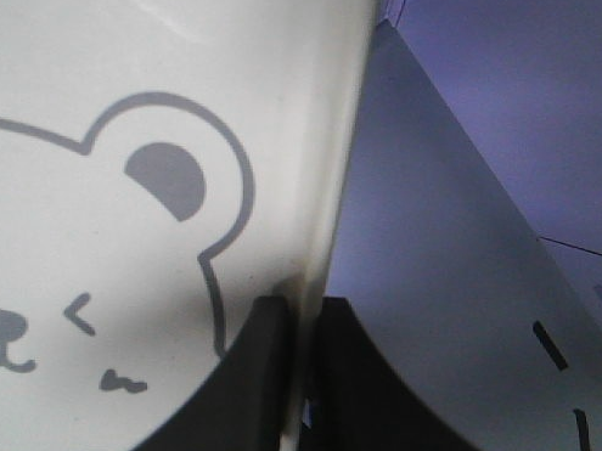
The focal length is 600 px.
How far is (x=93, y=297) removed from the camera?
13.9 cm

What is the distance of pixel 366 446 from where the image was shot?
7.1cm

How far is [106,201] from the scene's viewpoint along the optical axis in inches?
5.16

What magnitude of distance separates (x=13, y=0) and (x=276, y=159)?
0.061m

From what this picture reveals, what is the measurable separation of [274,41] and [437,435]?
7.8cm

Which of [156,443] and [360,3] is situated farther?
[360,3]

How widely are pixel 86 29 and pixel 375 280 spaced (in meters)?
0.987

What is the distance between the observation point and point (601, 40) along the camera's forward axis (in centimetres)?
49.2

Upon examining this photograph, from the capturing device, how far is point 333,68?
4.54 inches

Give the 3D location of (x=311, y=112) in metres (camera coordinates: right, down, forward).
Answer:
(0.002, -0.023, 0.120)

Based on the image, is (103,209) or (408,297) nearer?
(103,209)

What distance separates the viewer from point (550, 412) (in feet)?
3.713

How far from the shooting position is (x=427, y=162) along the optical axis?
3.429 ft

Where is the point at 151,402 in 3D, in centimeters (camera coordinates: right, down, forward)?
(-3.5, 4.2, 14.5)

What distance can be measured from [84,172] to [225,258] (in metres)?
0.035

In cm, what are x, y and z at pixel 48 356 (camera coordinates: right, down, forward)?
(-5.9, 3.1, 14.5)

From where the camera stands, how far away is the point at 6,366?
148 mm

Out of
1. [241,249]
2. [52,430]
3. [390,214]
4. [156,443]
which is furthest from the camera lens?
[390,214]

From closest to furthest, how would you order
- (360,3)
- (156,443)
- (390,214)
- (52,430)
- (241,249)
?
(156,443)
(360,3)
(241,249)
(52,430)
(390,214)

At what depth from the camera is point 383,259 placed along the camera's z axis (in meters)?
1.078

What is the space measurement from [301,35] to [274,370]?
0.063m

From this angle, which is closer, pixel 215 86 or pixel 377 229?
pixel 215 86

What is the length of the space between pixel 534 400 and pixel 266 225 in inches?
45.03
